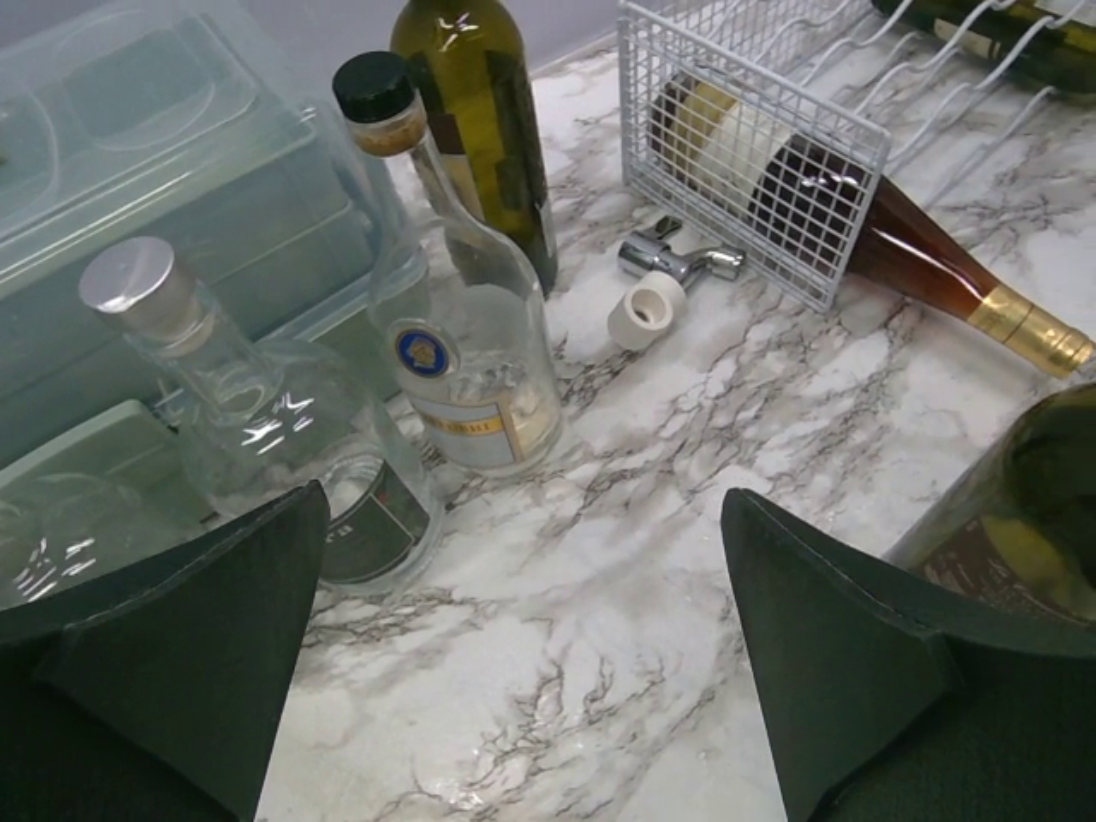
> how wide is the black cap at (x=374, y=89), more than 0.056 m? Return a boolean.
False
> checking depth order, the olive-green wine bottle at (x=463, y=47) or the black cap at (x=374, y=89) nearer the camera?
The black cap
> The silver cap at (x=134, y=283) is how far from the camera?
0.218 m
